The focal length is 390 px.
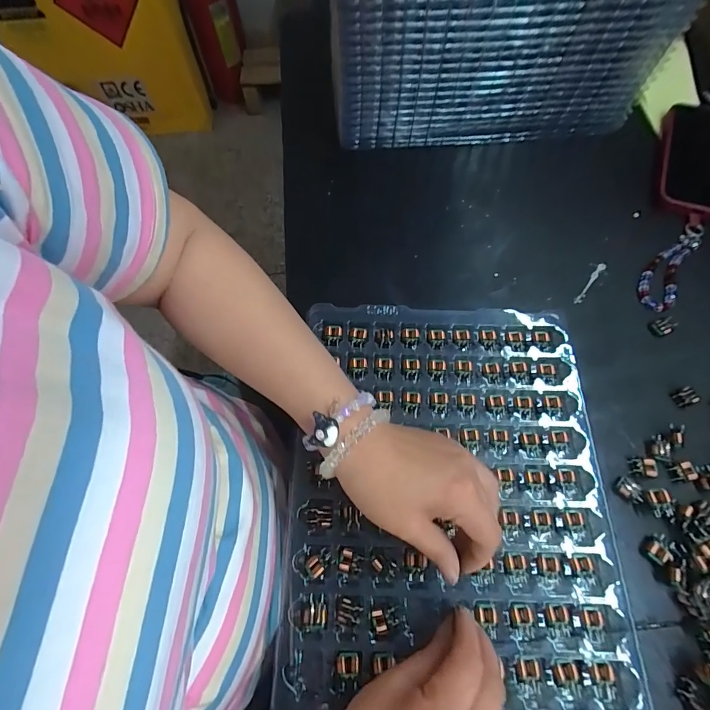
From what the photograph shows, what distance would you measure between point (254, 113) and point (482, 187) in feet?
4.744

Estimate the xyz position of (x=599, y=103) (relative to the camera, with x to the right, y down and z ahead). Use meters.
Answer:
(0.277, -0.284, 0.439)

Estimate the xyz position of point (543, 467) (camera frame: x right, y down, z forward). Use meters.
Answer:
(0.149, 0.089, 0.305)

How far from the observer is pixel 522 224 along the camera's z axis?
1.368 ft

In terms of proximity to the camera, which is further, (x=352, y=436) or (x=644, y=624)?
(x=644, y=624)

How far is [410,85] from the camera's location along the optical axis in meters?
0.399

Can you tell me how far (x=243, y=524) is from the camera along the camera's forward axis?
0.842 feet

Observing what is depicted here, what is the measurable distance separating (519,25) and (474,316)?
27.4cm

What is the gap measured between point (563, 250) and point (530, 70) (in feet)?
0.624

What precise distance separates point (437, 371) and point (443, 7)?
0.320 meters

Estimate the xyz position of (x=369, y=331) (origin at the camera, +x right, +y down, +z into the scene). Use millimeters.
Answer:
(14, -21, 355)

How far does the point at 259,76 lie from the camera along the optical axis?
141.7 centimetres

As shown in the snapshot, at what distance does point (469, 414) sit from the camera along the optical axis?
32.6cm

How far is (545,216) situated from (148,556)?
454 mm

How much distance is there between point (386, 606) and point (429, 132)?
477 mm

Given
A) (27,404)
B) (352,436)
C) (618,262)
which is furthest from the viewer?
(618,262)

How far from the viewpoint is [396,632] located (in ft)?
0.846

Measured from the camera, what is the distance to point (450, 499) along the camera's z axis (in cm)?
21.8

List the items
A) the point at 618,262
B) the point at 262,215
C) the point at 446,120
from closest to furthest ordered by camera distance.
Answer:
1. the point at 618,262
2. the point at 446,120
3. the point at 262,215

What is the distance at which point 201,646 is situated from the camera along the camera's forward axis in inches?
9.01

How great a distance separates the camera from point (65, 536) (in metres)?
0.126

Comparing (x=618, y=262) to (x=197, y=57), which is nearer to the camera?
(x=618, y=262)

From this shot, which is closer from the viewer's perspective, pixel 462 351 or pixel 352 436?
pixel 352 436
